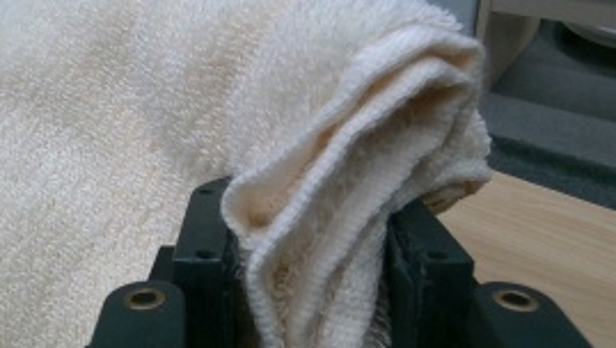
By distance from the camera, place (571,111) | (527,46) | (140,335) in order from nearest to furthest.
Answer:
(140,335)
(571,111)
(527,46)

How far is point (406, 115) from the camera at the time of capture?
0.080 metres

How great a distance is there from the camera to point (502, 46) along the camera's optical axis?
1585 mm

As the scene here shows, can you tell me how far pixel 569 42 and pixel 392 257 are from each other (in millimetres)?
1994

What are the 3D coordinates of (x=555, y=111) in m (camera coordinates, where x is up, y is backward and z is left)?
(0.181, -1.523, -0.709)

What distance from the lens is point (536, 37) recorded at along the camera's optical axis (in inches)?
73.41

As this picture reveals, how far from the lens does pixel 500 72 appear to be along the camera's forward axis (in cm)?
166.6

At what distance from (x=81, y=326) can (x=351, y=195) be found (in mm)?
56

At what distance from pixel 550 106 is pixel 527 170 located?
0.300 m

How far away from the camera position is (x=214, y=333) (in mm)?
74

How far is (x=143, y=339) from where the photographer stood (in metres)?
0.059

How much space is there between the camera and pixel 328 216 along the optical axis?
79 mm

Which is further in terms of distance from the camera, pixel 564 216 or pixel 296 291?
pixel 564 216

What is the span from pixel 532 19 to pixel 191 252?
191.1 centimetres

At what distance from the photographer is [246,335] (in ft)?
0.263

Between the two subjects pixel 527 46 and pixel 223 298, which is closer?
pixel 223 298

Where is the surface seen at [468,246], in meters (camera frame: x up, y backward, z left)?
(-0.060, -0.427, -0.131)
